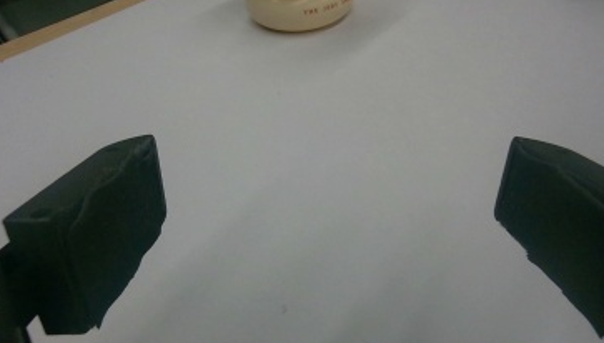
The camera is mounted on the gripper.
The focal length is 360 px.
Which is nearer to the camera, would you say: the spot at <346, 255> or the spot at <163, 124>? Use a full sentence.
Of the spot at <346, 255> and the spot at <163, 124>, the lower depth value goes to the spot at <346, 255>.

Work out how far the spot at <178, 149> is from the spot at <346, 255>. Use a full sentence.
distance from the spot at <178, 149> to the spot at <346, 255> is roughly 130 mm

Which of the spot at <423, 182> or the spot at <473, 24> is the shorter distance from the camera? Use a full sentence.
The spot at <423, 182> and the spot at <473, 24> differ in depth, and the closer of them is the spot at <423, 182>.

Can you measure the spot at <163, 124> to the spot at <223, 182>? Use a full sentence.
The straight-line distance between the spot at <163, 124> and the spot at <223, 182> is 78 mm.

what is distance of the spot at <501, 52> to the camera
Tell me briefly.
The depth at the spot at <501, 52> is 285 mm.

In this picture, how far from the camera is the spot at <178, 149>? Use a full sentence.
Seen from the camera, the spot at <178, 149> lies at a depth of 233 mm.

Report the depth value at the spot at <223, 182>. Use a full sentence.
The camera sees the spot at <223, 182> at a depth of 209 mm.

